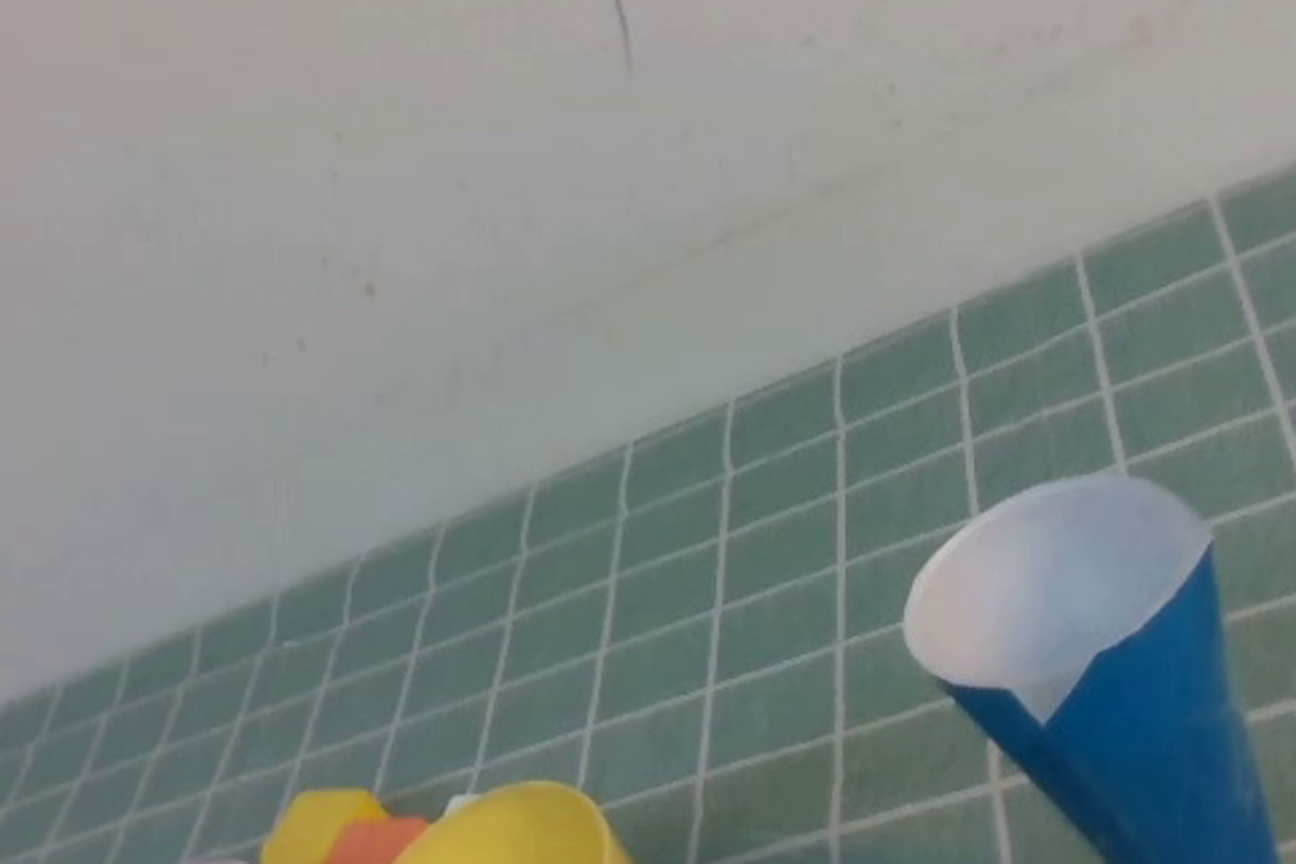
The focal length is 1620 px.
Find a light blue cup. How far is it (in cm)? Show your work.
Location: (1063, 618)
Edge pixels: (987, 513), (1266, 810)
Span in the image = √((1266 − 987)² + (810 − 513)²) = 407 px
True span ≈ 8.5 cm
Distance = focal length × true span ÷ span in the image = 1620 × 8.5 ÷ 407 = 33.8 cm
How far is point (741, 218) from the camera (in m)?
0.599
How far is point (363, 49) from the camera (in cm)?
56.5
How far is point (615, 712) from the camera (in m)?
0.552
